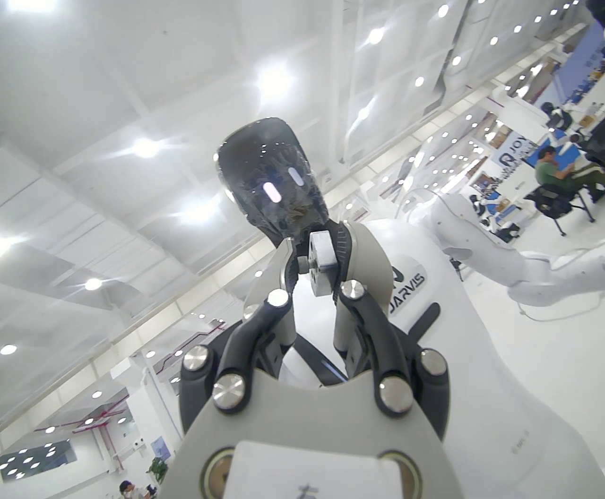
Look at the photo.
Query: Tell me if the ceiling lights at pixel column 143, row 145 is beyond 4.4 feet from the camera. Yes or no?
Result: yes
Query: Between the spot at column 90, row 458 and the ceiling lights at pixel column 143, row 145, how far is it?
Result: 20.5 feet
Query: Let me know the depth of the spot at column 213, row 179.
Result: 9.6 feet
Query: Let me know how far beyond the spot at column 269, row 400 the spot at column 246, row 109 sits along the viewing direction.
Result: 8.2 feet
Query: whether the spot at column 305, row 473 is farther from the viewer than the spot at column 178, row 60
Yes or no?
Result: no
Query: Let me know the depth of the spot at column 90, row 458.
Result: 13.3 feet
